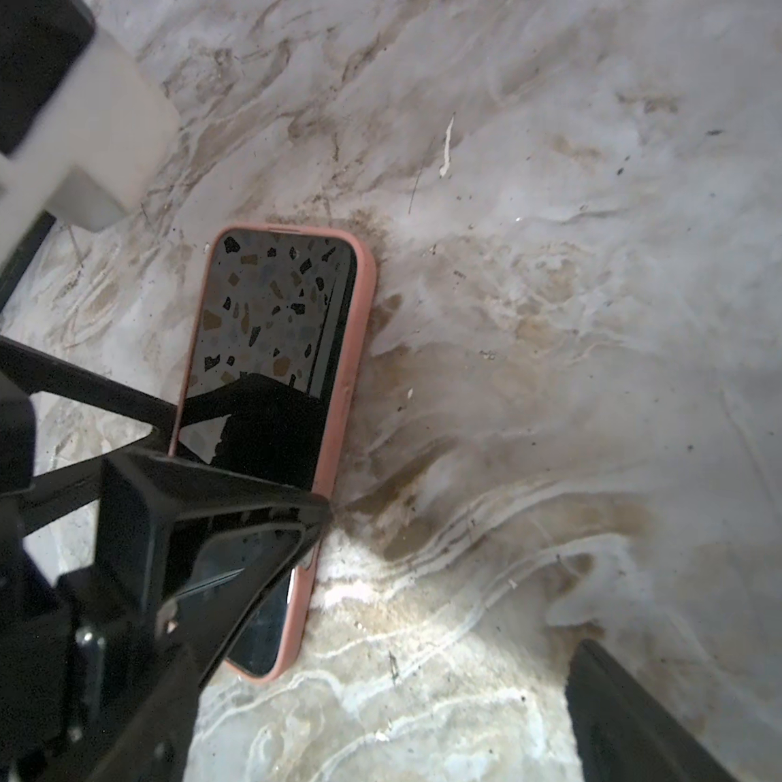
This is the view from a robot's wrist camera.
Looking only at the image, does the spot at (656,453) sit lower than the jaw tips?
No
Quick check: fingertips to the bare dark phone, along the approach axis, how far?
10.4 cm
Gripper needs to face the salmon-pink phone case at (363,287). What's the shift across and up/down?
Left by 0.5 cm, then up by 5.1 cm
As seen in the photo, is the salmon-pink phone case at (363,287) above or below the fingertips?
Above
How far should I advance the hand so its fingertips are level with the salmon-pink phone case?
9.2 cm
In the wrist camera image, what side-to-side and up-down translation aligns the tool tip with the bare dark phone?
Left by 3.1 cm, then up by 5.1 cm
